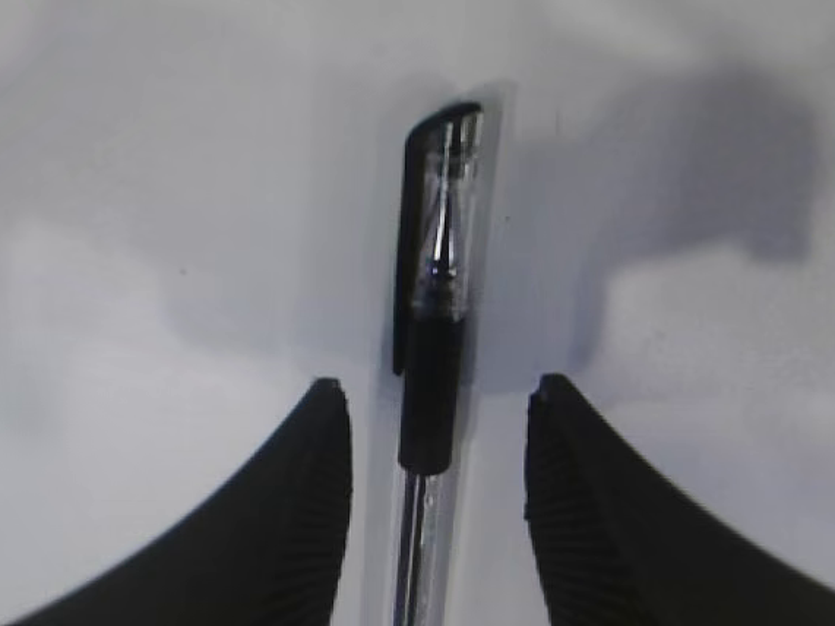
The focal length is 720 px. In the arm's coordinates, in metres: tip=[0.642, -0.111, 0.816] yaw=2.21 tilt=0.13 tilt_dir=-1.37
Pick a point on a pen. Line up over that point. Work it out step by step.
Pen: pixel (442, 146)
Going straight down, the gripper lands at: (438, 363)
Error right in the image ≈ 0.000 m
Error up in the image ≈ 0.040 m
Image right, in the arm's axes = (cos(yaw), sin(yaw)) = (cos(2.21), sin(2.21)) = (-0.597, 0.803)
Image up, in the arm's axes = (-sin(yaw), cos(yaw)) = (-0.803, -0.597)
Move = error right × image right + error up × image up = 0.000 × (-0.597, 0.803) + 0.040 × (-0.803, -0.597) = (-0.032, -0.024) m
New position = tip + move = (0.642, -0.111) + (-0.032, -0.024) = (0.610, -0.135) m
Distance to move = √((-0.032)² + (-0.024)²) = 0.040 m
Lined up before the move (within 0.02 m)? 0.040 ≥ 0.02, so no
